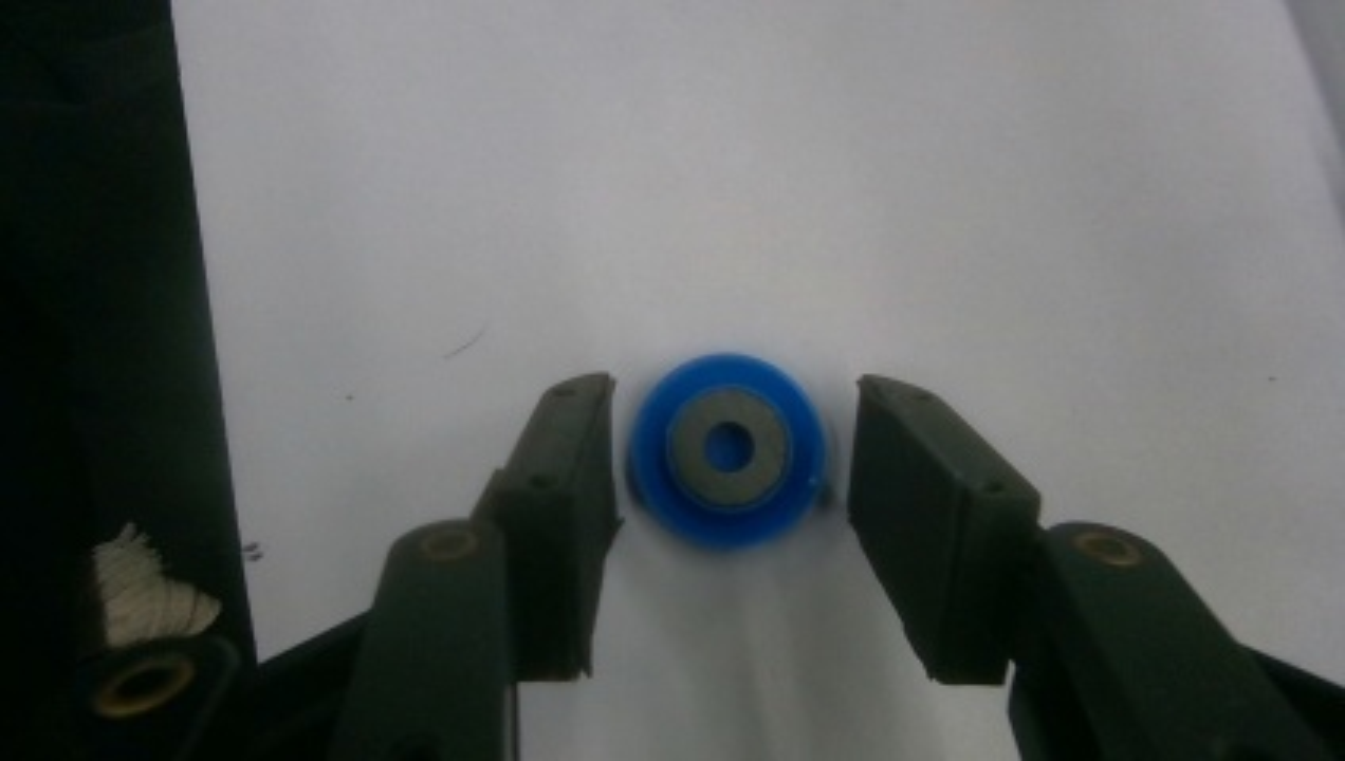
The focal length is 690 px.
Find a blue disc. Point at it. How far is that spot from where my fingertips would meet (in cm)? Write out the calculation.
Where the fingertips would meet: pixel (725, 434), depth ≈ 11.2 cm
Blue disc: pixel (731, 496), depth ≈ 10.3 cm
Forward = object depth − fingertip depth = 10.3 − 11.2 = -0.9 cm
Right of the fingertips ≈ 0.0 cm
Down from the fingertips ≈ 0.9 cm
Total distance = √(forward² + right² + down²) = √((-0.9)² + 0.0² + 0.9²) = 1.3 cm
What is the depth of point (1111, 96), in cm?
11.6
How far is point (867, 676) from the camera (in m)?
0.107
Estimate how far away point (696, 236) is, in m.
0.116
